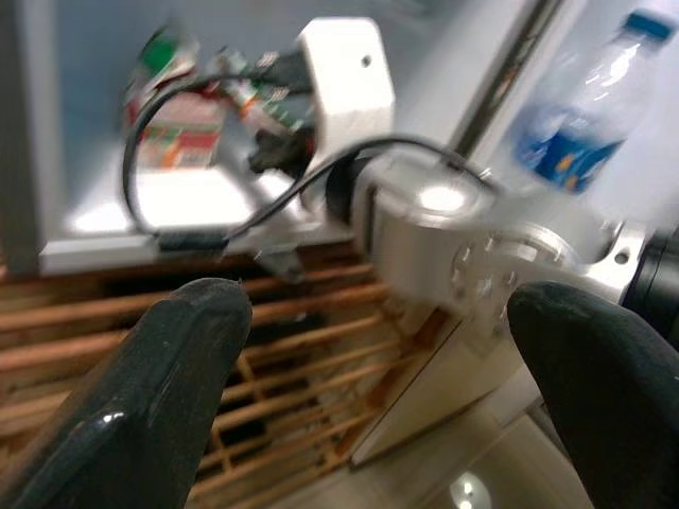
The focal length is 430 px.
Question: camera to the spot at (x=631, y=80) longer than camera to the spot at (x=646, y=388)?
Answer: yes

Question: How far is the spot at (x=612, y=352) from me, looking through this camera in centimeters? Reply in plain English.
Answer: The depth is 6.9 cm.

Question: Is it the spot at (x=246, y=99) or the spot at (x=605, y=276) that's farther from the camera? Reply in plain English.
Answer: The spot at (x=246, y=99) is further away.

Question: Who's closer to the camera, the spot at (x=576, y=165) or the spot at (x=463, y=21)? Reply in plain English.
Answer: The closer one is the spot at (x=576, y=165).

